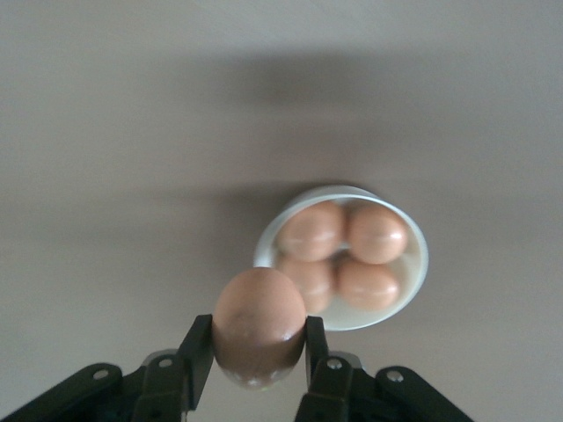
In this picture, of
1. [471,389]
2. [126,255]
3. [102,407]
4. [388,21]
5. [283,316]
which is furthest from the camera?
[471,389]

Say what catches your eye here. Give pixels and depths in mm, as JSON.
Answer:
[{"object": "bowl", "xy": [413, 281], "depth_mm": 243}]

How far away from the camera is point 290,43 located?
212 millimetres

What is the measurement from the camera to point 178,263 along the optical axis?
0.290 meters

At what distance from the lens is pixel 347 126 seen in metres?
0.233

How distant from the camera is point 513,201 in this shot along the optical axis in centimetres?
25.3

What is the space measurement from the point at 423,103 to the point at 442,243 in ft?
0.371

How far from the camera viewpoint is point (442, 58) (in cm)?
21.2

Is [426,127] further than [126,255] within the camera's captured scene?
No

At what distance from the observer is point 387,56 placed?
0.213m

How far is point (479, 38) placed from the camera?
0.206 meters

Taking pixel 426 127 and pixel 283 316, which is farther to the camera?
pixel 426 127

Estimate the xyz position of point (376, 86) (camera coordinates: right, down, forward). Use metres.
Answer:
(0.060, -0.082, 0.221)

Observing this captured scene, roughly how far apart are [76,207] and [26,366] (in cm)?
21.6

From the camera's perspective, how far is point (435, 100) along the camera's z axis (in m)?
0.224

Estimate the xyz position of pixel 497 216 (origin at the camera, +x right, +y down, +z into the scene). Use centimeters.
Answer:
(16.4, 0.3, 25.9)

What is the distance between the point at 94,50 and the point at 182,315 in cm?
22.6

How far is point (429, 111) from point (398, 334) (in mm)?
203
